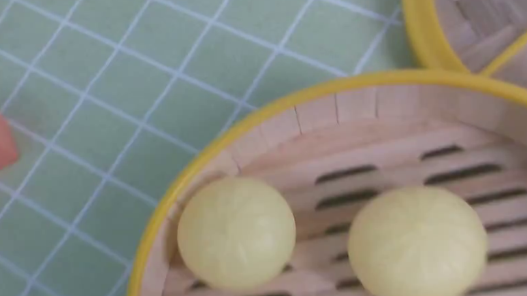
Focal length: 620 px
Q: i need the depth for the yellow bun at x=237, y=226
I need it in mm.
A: 268mm.
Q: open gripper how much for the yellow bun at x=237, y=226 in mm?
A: 53mm.
